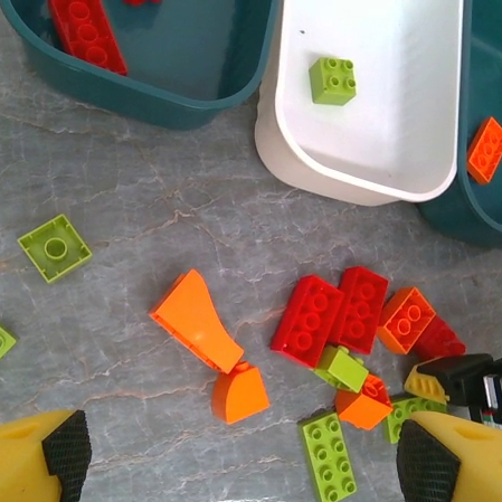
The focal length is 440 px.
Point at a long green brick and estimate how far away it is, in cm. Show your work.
Location: (325, 458)
Edges: (315, 413), (339, 500)
Size in pixels = √((339 - 315)² + (500 - 413)²) = 90 px
Physical size ≈ 6.6 cm
Distance = focal length × physical size / size in pixels = 440 × 6.6 / 90 = 32.3 cm
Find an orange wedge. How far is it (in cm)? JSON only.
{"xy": [190, 322], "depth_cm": 28.5}
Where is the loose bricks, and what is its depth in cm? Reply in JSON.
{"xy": [356, 347], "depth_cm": 33.9}
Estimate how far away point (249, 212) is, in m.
0.345
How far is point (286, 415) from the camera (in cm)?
33.6
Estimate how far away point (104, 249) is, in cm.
30.1
